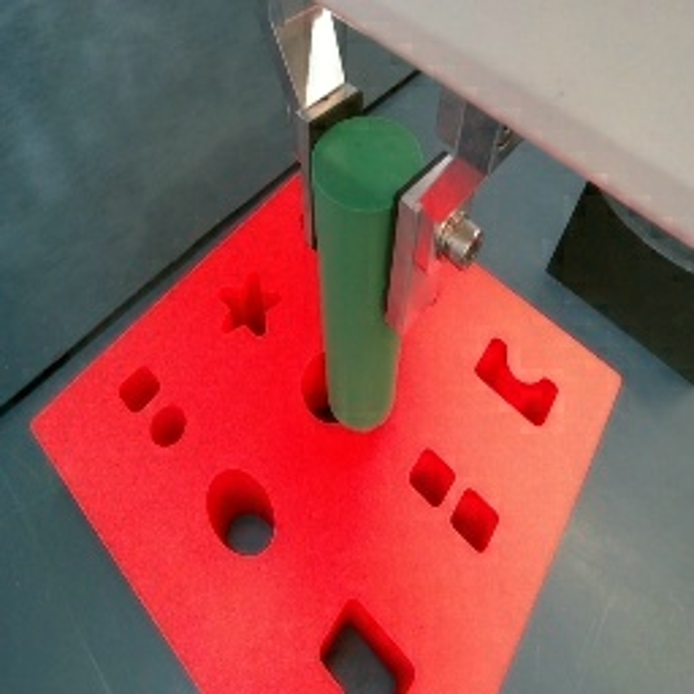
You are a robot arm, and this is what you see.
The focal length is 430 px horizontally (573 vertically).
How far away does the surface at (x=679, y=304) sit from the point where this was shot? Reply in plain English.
The surface at (x=679, y=304) is at a depth of 28.1cm.
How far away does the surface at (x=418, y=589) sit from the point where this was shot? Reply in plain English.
The surface at (x=418, y=589) is at a depth of 18.7cm.
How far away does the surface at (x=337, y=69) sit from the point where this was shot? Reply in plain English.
The surface at (x=337, y=69) is at a depth of 13.0cm.
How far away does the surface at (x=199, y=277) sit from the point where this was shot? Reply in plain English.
The surface at (x=199, y=277) is at a depth of 26.1cm.
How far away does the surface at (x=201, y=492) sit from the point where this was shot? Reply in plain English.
The surface at (x=201, y=492) is at a depth of 20.4cm.
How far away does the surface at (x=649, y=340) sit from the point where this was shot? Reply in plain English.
The surface at (x=649, y=340) is at a depth of 30.7cm.
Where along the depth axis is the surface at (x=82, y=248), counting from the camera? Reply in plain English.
In this image, the depth of the surface at (x=82, y=248) is roughly 28.9cm.
